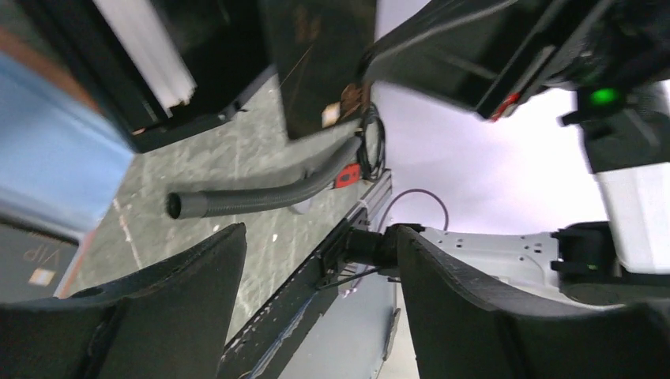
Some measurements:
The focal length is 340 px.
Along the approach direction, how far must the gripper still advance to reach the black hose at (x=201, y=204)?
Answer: 96 millimeters
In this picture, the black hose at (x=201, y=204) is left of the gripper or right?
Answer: Left
